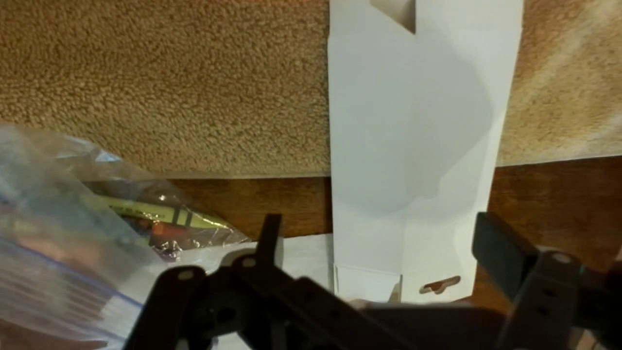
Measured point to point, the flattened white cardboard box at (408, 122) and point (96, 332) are 207 millimetres apart.
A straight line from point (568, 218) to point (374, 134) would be 174 millimetres long.
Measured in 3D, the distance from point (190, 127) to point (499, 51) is 167 millimetres.
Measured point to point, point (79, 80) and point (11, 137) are 39 millimetres apart.
